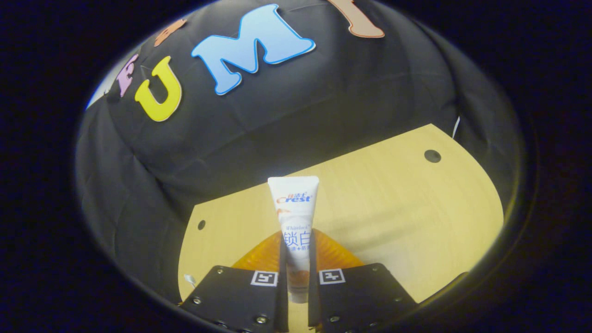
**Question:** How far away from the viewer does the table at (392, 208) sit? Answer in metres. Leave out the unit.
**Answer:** 0.266

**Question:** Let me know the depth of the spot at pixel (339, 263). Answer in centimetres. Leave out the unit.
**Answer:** 8.0

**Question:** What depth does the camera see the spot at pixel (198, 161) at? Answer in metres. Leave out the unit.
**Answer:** 0.552

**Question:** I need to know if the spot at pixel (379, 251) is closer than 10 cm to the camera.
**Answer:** nope

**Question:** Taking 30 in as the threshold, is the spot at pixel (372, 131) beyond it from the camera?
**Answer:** nope

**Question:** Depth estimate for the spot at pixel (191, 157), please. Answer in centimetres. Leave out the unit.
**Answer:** 53.6

